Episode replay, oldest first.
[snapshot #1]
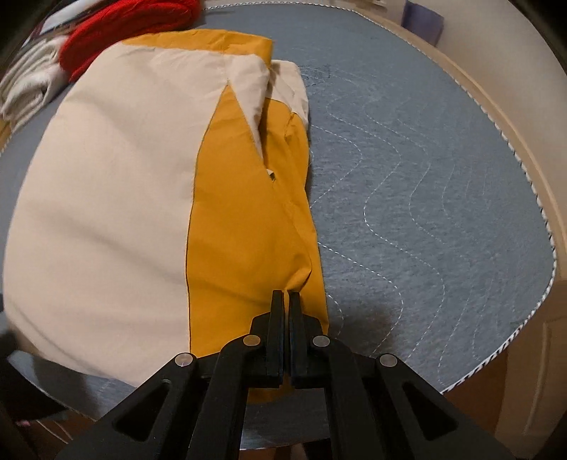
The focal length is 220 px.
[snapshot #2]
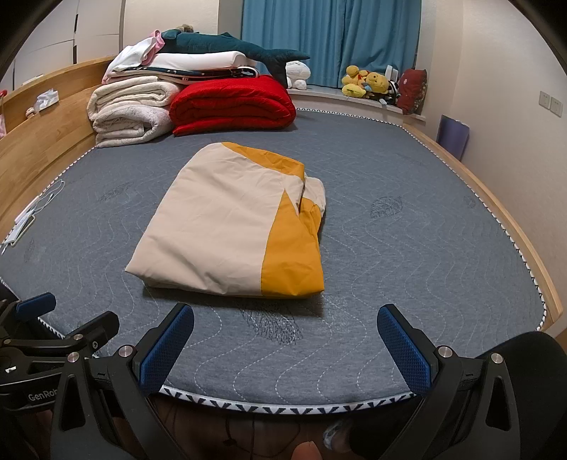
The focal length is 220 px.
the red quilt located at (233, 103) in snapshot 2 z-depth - 793 mm
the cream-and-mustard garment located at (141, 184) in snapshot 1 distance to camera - 146 mm
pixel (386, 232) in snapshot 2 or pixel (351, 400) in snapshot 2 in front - Pixel (351, 400) in snapshot 2
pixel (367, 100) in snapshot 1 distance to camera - 268 mm
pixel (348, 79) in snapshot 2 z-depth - 1224 mm
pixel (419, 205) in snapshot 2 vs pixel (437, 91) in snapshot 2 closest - Pixel (419, 205) in snapshot 2
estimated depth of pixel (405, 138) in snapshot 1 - 243 mm
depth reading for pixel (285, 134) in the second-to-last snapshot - 171 mm
